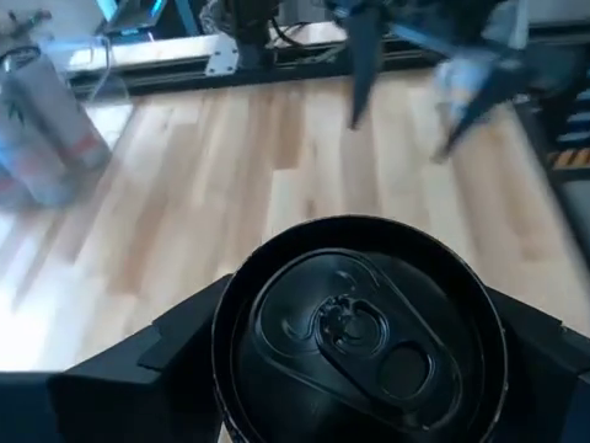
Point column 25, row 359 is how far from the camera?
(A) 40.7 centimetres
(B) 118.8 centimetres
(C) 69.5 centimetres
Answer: A
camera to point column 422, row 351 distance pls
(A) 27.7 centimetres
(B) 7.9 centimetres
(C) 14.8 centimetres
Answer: B
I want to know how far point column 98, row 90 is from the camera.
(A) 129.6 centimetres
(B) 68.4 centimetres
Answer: B
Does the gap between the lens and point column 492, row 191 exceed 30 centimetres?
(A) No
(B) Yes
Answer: B
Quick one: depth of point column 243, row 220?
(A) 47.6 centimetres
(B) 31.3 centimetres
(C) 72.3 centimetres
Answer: A
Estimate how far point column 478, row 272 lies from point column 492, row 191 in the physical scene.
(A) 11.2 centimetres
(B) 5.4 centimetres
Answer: A
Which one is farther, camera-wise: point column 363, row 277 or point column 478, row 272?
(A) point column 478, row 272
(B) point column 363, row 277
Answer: A
